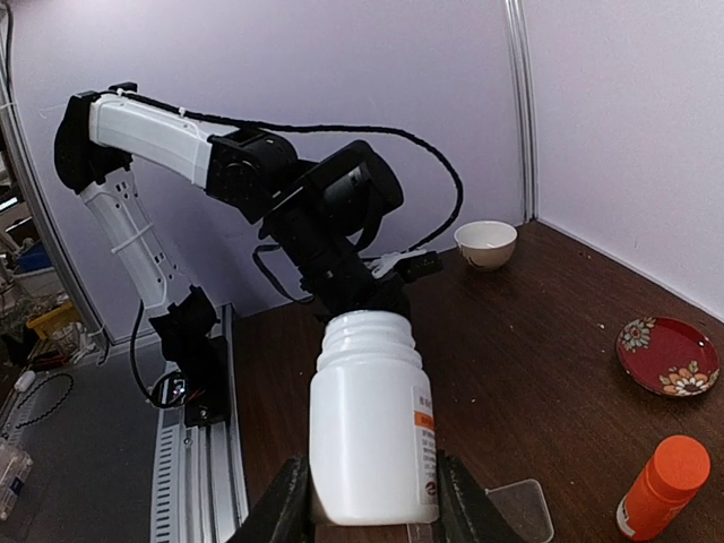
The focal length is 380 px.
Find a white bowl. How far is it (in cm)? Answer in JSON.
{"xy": [493, 234], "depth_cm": 69.9}
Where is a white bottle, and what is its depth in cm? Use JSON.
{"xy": [370, 410], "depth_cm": 8.4}
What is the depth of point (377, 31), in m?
0.618
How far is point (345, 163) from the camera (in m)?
0.319
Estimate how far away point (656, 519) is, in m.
0.204
